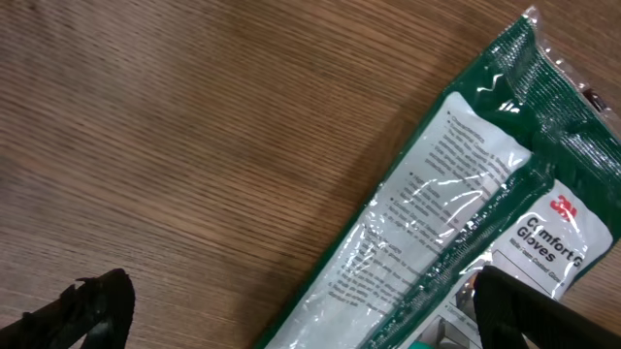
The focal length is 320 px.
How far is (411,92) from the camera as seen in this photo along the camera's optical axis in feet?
0.52

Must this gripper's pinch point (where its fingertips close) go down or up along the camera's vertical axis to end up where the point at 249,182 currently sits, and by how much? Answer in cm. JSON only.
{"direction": "up", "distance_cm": 3.0}

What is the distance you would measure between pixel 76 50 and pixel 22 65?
0.02 meters

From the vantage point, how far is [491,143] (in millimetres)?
151

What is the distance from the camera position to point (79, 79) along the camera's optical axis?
0.14 meters

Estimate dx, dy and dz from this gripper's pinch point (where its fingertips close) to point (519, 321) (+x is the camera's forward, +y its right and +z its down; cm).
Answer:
(-2.7, 4.7, -0.2)

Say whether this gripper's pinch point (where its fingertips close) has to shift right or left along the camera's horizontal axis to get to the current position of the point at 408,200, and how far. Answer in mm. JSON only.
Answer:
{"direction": "right", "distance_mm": 48}

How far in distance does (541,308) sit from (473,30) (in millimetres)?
138

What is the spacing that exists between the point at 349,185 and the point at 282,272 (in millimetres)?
58

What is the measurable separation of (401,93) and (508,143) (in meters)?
0.06

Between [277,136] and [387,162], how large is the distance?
0.06 m

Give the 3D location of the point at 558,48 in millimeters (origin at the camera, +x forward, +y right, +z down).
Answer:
(162, 129, -66)

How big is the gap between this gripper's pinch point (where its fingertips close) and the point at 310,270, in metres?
0.07

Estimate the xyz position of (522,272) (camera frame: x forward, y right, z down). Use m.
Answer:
(0.168, 0.114, 0.052)

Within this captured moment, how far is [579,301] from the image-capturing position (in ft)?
0.63

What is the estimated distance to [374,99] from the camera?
0.16m

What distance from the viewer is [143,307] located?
0.16m

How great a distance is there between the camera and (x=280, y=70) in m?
0.15

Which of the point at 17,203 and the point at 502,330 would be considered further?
the point at 17,203

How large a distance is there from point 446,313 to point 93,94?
207 mm

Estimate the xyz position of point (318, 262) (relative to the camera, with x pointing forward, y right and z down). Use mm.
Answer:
(167, 4, 46)

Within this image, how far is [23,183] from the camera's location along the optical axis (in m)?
0.14

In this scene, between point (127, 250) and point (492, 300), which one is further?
point (127, 250)

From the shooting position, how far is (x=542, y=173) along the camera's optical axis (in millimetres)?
156

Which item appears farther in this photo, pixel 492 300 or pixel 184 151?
pixel 184 151
